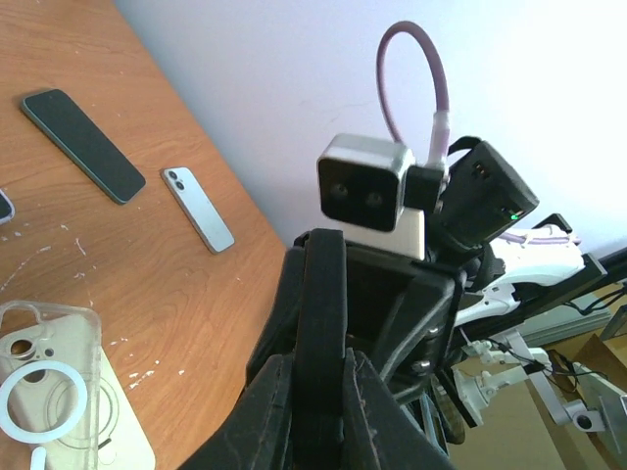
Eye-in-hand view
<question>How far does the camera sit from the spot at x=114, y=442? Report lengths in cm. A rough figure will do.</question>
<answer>30 cm</answer>
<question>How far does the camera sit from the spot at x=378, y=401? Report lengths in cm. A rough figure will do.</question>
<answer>7 cm</answer>
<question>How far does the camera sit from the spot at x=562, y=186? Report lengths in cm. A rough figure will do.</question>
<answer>71 cm</answer>
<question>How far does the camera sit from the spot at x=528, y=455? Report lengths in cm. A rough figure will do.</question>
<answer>308 cm</answer>
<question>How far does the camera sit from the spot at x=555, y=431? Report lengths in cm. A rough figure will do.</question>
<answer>325 cm</answer>
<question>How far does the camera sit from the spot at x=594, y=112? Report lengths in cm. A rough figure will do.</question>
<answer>65 cm</answer>
